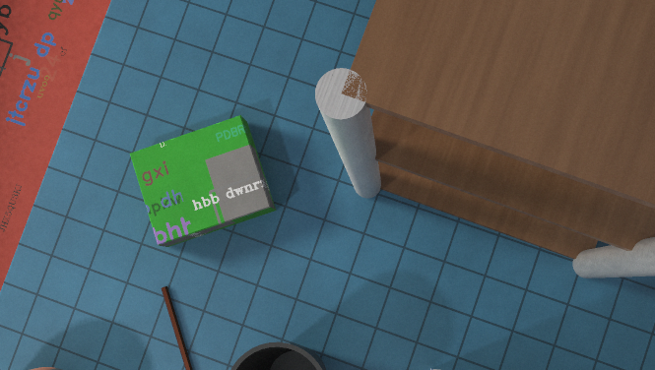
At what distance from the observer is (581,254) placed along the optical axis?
588 mm

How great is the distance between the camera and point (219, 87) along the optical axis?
2.116 ft

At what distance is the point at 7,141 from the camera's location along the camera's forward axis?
1.30m

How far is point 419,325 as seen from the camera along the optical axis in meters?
0.61

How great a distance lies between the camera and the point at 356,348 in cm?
61.3

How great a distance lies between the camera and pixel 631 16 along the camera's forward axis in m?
0.32

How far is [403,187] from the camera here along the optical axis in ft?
2.02

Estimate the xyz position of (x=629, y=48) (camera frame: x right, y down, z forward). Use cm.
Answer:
(11.7, -5.3, 32.3)

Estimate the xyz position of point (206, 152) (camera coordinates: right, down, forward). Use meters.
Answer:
(-0.088, -0.024, 0.610)

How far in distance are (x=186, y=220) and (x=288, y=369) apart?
132 mm

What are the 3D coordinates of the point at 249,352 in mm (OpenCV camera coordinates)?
(-48, 104, 517)

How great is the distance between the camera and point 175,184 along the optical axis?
60.9cm

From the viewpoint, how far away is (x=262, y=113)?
64.0 centimetres
